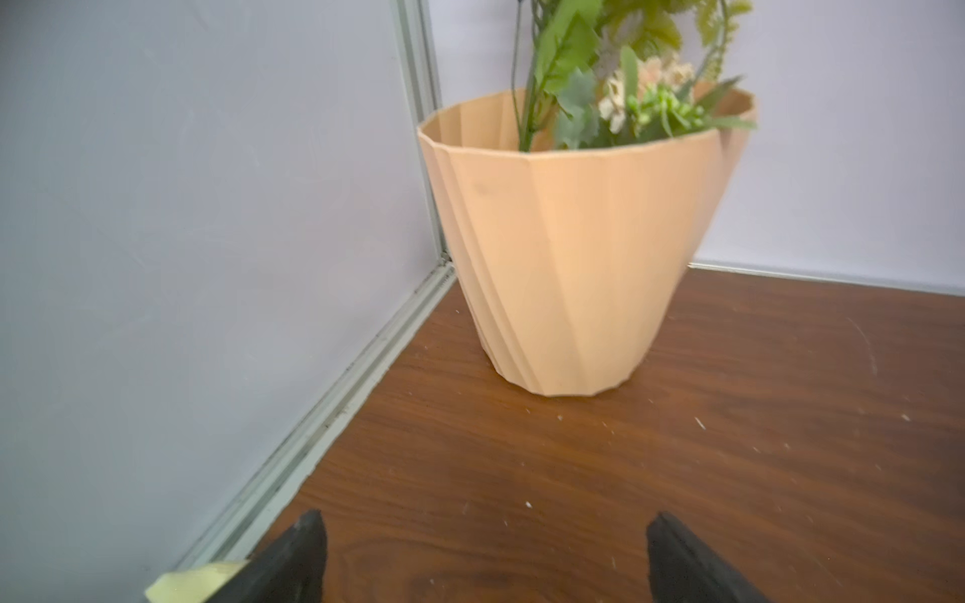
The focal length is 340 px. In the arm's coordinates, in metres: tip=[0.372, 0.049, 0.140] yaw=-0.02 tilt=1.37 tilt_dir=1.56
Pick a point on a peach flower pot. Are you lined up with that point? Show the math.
Peach flower pot: pixel (564, 262)
Where the gripper would land, going straight down: below the picture
Error right in the picture ≈ 0.043 m
Error up in the picture ≈ 0.113 m
Picture right, in the arm's axes = (cos(yaw), sin(yaw)) = (cos(-0.02), sin(-0.02)) = (1.000, -0.020)
Picture up, in the arm's axes = (-sin(yaw), cos(yaw)) = (0.020, 1.000)
Move = error right × picture right + error up × picture up = 0.043 × (1.000, -0.020) + 0.113 × (0.020, 1.000) = (0.045, 0.112) m
Target = tip + move = (0.372, 0.049) + (0.045, 0.112) = (0.417, 0.161) m
Length of the move = √(0.045² + 0.112²) = 0.121 m
Lined up (within 0.02 m)? 0.121 ≥ 0.02, so no
